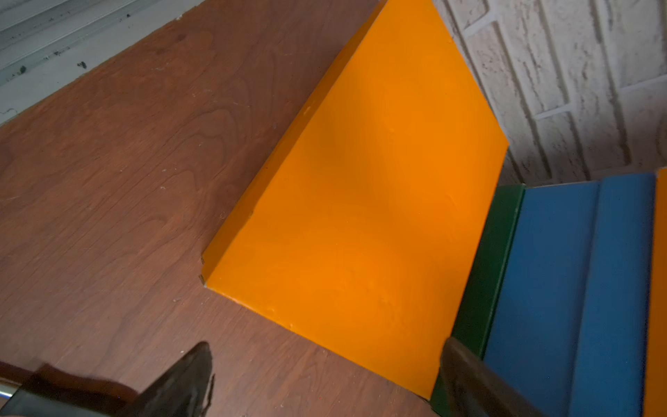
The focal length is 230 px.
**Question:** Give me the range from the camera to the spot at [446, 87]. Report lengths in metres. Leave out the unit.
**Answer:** 0.259

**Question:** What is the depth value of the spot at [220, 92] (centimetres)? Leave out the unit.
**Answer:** 25.4

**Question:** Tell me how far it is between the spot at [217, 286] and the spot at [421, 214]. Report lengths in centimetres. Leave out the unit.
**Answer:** 19.3

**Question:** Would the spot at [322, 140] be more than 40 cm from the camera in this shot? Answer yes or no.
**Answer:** No

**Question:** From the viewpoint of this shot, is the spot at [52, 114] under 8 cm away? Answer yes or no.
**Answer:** No

